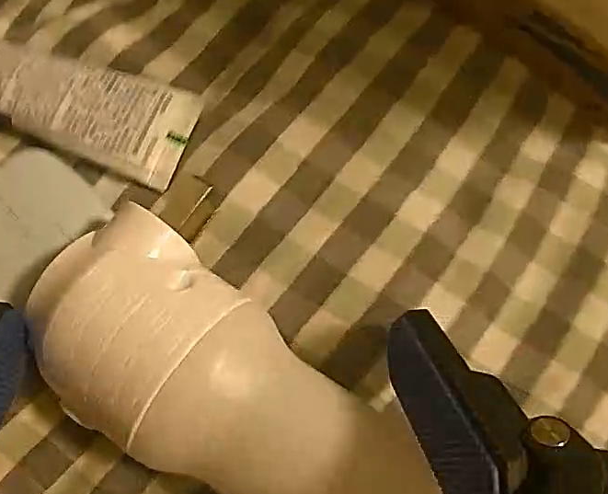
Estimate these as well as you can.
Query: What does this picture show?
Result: It shows a rounded, pale plastic object lying on a checked cloth beside a flat printed item and a pale grey item, with a black gripper finger at the lower right.
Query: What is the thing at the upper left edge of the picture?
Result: It is a flat, whitish package or tube covered in small printed text.
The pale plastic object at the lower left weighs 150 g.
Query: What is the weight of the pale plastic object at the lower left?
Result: 150 g
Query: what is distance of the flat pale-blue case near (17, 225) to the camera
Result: 0.128 metres
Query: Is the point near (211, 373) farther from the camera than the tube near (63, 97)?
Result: No
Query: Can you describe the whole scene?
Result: A surface covered in a brown, cream and olive checked cloth fills most of the view. A pale plastic object with a ridged band lies at the lower left, with a flat item covered in printed text and a smooth pale grey item behind it. Dark gripper parts reach in from the bottom right, and a blurry brown object sits in the top right corner.
